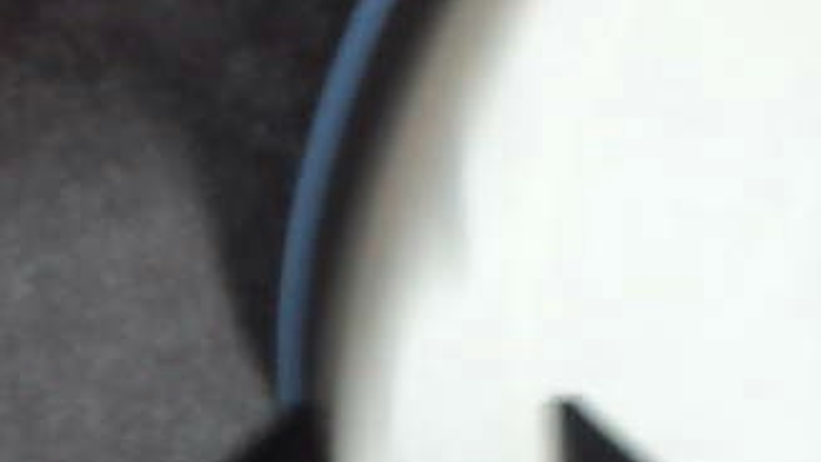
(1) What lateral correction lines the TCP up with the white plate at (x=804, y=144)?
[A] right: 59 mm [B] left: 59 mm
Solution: [A]
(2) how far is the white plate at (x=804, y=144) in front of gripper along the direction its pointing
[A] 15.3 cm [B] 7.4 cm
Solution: [B]
